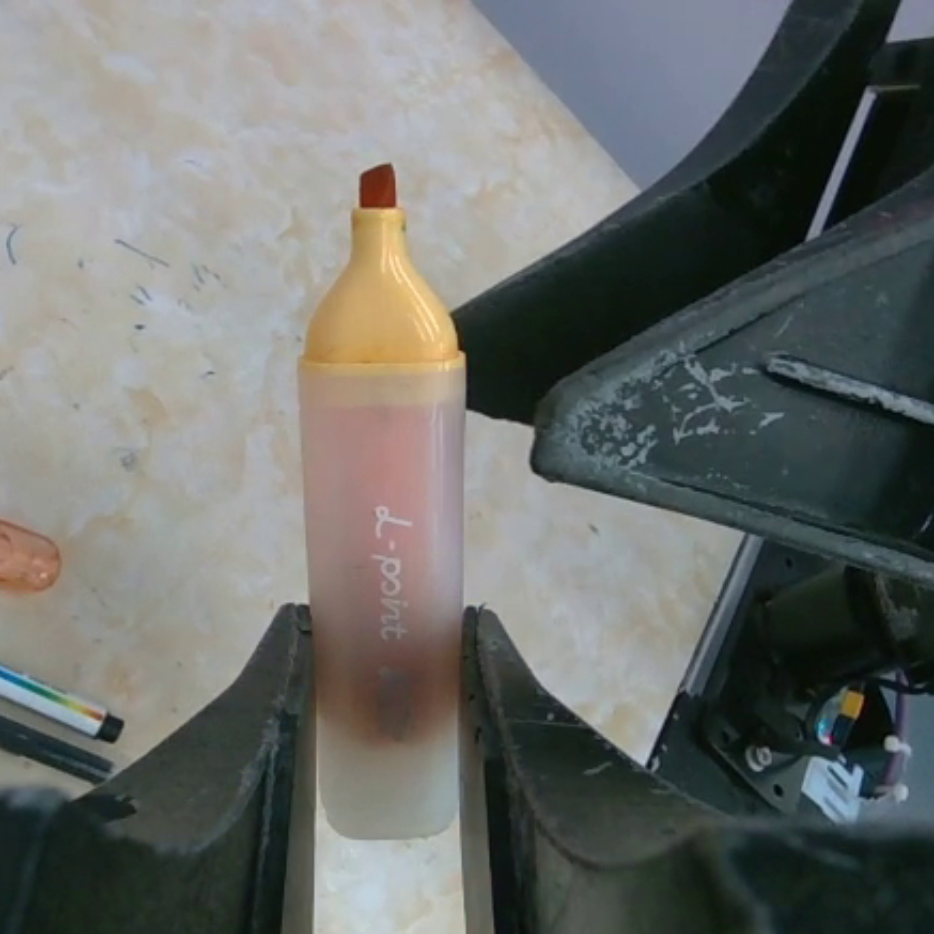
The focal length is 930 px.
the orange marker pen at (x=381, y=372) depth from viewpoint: 12.4 centimetres
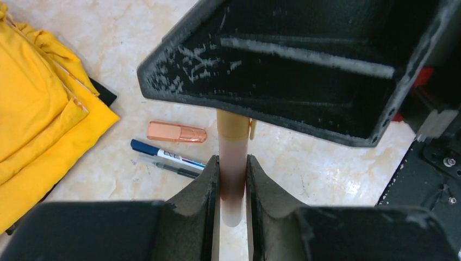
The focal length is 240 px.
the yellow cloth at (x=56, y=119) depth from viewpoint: 30.8 centimetres
